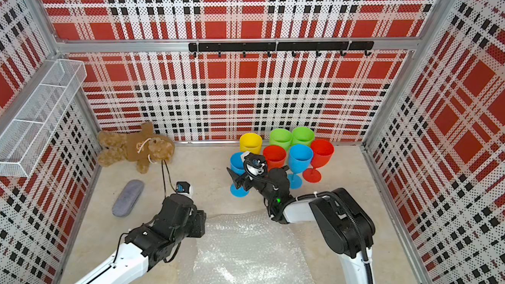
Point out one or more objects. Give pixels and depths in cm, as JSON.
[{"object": "red glass in bubble wrap", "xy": [321, 151], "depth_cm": 98.9}, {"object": "purple glass in bubble wrap", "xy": [129, 193], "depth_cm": 103.5}, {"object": "black hook rail", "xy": [344, 46], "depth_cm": 90.4}, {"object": "brown teddy bear", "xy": [145, 148], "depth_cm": 111.6}, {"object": "white wire mesh basket", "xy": [16, 154], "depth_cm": 69.6}]
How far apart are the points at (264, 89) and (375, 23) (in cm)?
41.0
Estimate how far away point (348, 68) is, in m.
1.002
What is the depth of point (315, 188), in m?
1.089
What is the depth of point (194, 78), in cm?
103.5
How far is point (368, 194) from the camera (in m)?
1.079
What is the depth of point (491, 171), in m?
0.697
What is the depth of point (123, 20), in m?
0.864
